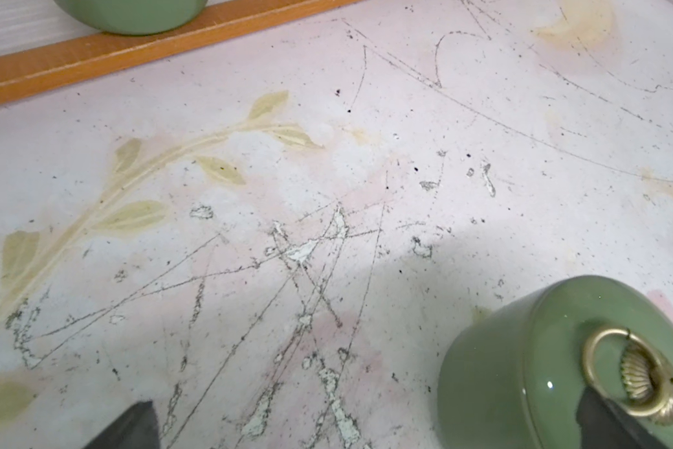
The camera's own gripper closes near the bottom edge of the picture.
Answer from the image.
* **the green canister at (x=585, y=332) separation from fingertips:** 8.1 cm
